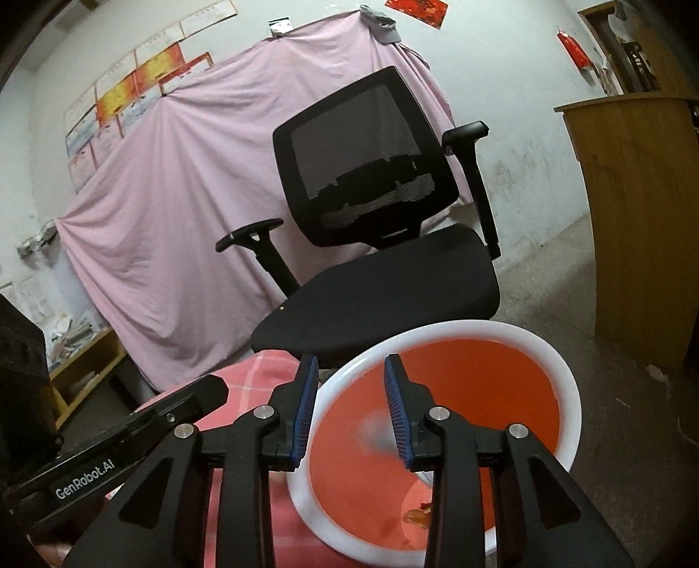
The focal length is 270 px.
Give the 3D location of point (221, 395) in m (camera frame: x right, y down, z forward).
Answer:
(-0.070, 0.058, 0.131)

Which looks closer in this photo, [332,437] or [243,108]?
[332,437]

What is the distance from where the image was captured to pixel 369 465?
10.33 inches

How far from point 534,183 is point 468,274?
53.35 inches

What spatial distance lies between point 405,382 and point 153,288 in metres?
1.221

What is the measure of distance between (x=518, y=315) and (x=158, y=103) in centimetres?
186.4

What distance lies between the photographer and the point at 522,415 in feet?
0.705

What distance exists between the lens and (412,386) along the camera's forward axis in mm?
97

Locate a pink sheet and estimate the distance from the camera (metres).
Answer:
(174, 196), 0.892 metres

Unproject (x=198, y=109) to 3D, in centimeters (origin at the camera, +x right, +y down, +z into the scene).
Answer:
(-62.6, -76.9, 81.5)

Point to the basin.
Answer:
[568, 393]

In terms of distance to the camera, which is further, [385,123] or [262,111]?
[262,111]

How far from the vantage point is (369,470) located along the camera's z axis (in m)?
0.258

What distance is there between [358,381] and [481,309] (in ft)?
0.592

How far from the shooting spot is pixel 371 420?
303 millimetres

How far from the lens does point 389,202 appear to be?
0.703m

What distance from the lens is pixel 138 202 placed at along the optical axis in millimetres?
856

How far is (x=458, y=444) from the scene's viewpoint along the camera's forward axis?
62 millimetres

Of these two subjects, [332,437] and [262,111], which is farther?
[262,111]

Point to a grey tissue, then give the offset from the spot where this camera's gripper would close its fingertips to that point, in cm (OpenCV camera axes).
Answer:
(371, 430), offset (2.9, 13.3, 16.6)
